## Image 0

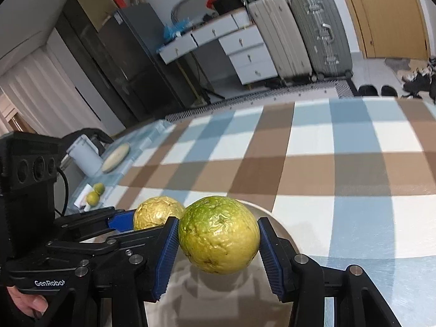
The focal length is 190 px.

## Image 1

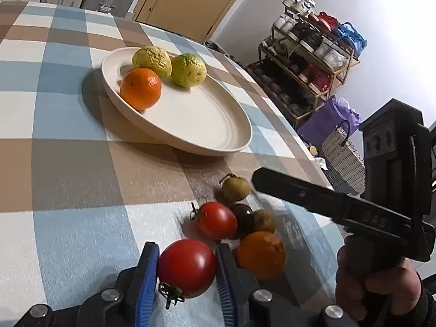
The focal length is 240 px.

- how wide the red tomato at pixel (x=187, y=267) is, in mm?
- About 29 mm, judging by the image.
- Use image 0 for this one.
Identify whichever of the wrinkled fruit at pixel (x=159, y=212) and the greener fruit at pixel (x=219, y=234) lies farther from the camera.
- the wrinkled fruit
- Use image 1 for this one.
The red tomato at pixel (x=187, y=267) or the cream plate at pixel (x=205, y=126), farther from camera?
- The cream plate, by depth.
